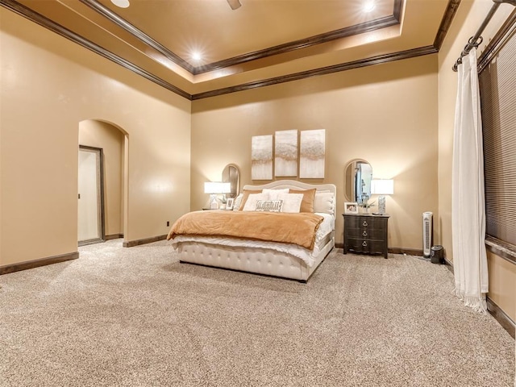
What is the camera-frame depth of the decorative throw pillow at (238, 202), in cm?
523.0
